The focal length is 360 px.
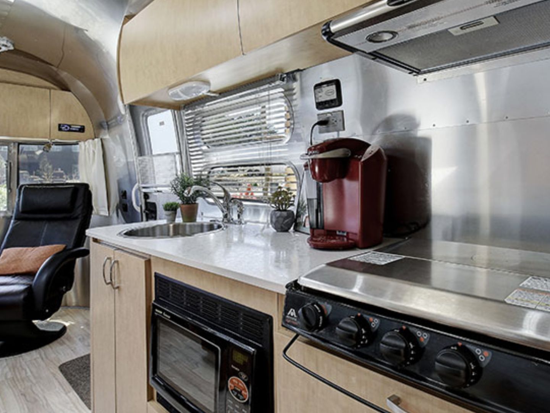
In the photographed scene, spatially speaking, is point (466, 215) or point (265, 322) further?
point (466, 215)

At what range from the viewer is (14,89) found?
3.41 meters

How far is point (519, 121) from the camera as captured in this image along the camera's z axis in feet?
3.38

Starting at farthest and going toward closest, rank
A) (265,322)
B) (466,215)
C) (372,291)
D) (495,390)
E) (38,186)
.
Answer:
(38,186) > (466,215) > (265,322) > (372,291) > (495,390)

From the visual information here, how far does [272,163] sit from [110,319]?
1064mm

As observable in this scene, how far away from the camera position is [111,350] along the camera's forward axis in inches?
66.4

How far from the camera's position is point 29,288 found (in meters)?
2.41

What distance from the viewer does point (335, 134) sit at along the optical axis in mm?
1527

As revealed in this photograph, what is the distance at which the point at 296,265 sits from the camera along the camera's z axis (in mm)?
1027

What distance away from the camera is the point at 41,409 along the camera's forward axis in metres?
1.98

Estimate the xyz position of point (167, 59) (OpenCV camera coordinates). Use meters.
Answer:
(-0.52, -0.72, 1.77)

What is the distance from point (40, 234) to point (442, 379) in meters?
3.36

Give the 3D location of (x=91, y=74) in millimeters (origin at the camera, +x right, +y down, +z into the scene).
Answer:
(-1512, -1094, 3041)

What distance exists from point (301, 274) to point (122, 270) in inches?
38.0

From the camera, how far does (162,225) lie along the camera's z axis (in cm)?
212

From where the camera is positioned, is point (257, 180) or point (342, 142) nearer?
point (342, 142)

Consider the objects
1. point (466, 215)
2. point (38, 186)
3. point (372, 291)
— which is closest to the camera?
point (372, 291)

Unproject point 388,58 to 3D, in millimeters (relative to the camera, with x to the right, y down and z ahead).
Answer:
(363, -473, 1122)

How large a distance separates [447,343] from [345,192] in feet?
2.25

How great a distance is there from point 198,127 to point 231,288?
150 centimetres

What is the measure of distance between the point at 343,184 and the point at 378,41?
446mm

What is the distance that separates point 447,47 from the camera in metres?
1.02
